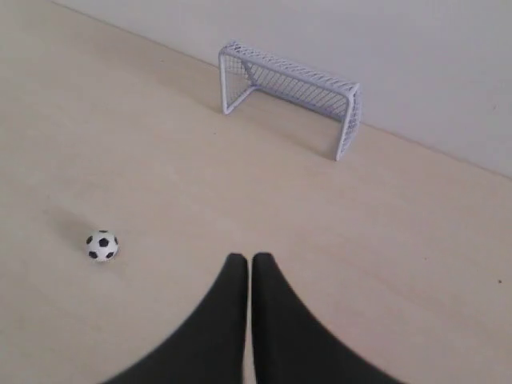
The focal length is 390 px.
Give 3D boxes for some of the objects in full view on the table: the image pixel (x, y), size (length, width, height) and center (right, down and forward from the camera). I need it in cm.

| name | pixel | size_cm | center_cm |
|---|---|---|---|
| black and white ball | [102, 246] | [3.1, 2.8, 3.4] | [-17.5, 6.6, 46.1] |

